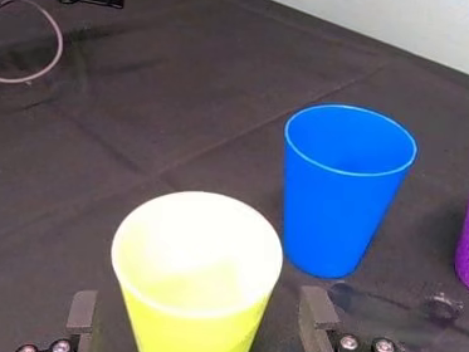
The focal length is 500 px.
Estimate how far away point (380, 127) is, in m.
0.267
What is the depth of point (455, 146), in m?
0.384
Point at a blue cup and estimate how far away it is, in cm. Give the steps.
Location: (348, 155)
Edge pixels: (288, 258), (367, 109)
Size in pixels = √((367 − 288)² + (258 − 109)²) = 169 px
True size ≈ 9.5 cm
Distance = focal length × true size / size in pixels = 500 × 9.5 / 169 = 28.1 cm
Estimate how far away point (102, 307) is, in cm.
26.2
